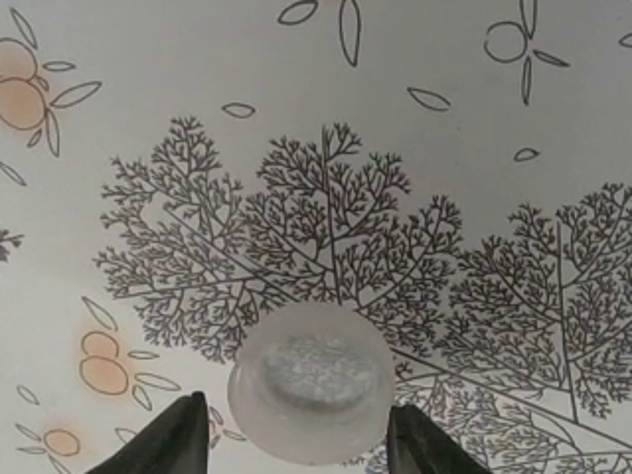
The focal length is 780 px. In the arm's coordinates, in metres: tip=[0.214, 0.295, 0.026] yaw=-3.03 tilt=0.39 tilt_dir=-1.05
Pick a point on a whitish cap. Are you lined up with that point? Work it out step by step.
Whitish cap: pixel (307, 380)
Spot straight below the gripper: (310, 375)
Offset right in the image ≈ -0.001 m
Offset up in the image ≈ -0.001 m
Image right, in the arm's axes = (cos(yaw), sin(yaw)) = (cos(-3.03), sin(-3.03)) = (-0.994, -0.111)
Image up, in the arm's axes = (-sin(yaw), cos(yaw)) = (0.111, -0.994)
Move = offset right · image right + offset up · image up = -0.001 · (-0.994, -0.111) + (-0.001) · (0.111, -0.994) = (0.001, 0.001) m
Target = tip + move = (0.214, 0.295) + (0.001, 0.001) = (0.215, 0.296) m
Length of the move = √(0.001² + 0.001²) = 0.001 m
Lined up (within 0.02 m)? 0.001 < 0.02, so yes
